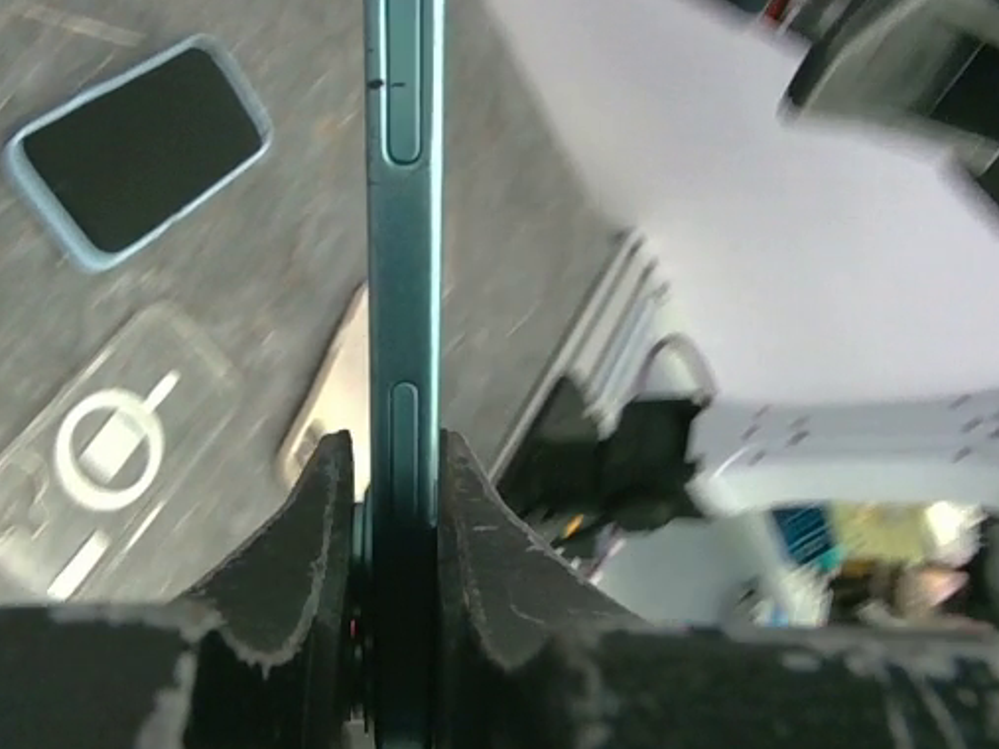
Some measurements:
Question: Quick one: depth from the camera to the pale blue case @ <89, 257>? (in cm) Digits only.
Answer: 42.6

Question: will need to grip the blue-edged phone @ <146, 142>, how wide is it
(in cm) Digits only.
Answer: 7.9

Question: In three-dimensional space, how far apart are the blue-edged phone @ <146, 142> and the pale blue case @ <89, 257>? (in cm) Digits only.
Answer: 7.5

